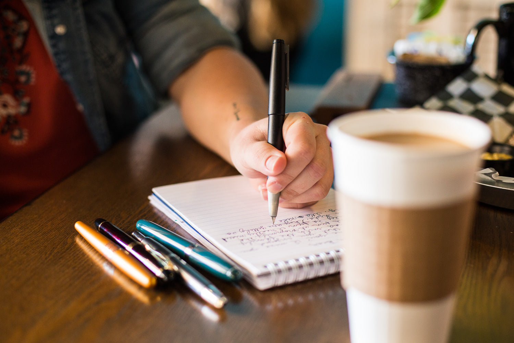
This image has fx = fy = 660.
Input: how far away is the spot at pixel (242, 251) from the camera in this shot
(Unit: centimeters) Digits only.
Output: 51.2
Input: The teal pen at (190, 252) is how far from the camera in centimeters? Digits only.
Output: 50.9
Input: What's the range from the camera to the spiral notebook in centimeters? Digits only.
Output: 55.3
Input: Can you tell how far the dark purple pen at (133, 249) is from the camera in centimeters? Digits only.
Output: 51.3
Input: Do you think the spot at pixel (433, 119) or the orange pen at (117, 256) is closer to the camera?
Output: spot at pixel (433, 119)
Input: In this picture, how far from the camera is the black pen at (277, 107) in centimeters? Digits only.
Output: 56.0
